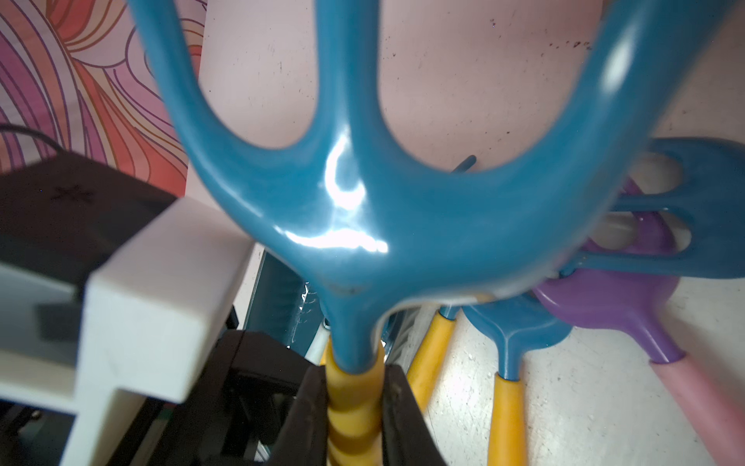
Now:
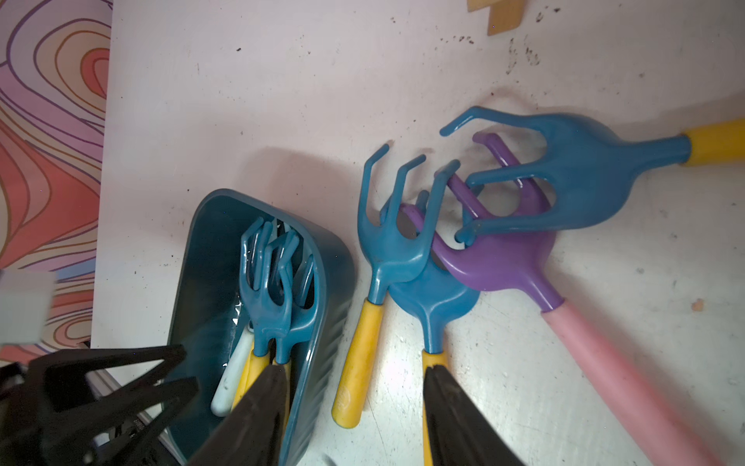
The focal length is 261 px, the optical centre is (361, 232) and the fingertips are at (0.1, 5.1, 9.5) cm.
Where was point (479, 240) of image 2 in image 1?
[579, 271]
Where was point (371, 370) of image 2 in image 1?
[434, 381]
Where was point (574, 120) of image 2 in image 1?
[731, 150]
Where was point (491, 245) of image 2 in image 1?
[594, 279]
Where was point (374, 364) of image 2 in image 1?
[438, 376]
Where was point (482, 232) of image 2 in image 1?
[588, 266]
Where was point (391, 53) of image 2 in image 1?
[487, 58]
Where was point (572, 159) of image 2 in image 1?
[720, 196]
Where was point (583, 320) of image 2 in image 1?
[709, 382]
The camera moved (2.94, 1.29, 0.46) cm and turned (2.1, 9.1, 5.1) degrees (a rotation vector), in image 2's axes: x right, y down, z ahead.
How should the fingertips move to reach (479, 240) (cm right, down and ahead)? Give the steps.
Match in image 1: (579, 271)
Lens distortion: small
With the camera's turn undone = (579, 271) rotated by (-2.1, -9.1, -5.1) degrees = (520, 260)
Disparity in x = 520 - 479 = 41 px
Pixels from centre = 520 - 361 = 159 px
Depth = (focal length * move right - pixels from centre * move ahead) / disparity = (261 * 2.94 - 159 * 0.46) / 41 = (767.34 - 73.14) / 41 = 694.2 / 41 = 16.9 cm
Right of the camera = (x - centre x) * depth / focal length = (479 - 361) * 16.9 / 261 = 7.6 cm
Down from the camera = (y - centre y) * depth / focal length = (240 - 232) * 16.9 / 261 = 0.5 cm
Offset = (right, down, depth) - fingertips = (7.6, 0.5, 16.9) - (0.1, 5.1, 9.5) = (7.5, -4.6, 7.4) cm
Between the fingers? no
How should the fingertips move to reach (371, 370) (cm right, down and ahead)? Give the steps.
Match in image 1: (434, 381)
Lens distortion: small
With the camera's turn undone = (434, 381) rotated by (-2.1, -9.1, -5.1) degrees = (405, 383)
Disparity in x = 405 - 371 = 34 px
Pixels from centre = 405 - 361 = 44 px
Depth = (focal length * move right - pixels from centre * move ahead) / disparity = (261 * 2.94 - 44 * 0.46) / 34 = (767.34 - 20.24) / 34 = 747.1 / 34 = 22.0 cm
Right of the camera ~ 0.8 cm
Down from the camera ~ 10.8 cm
Offset = (right, down, depth) - fingertips = (0.8, 10.8, 22.0) - (0.1, 5.1, 9.5) = (0.7, 5.7, 12.5) cm
Between the fingers? no
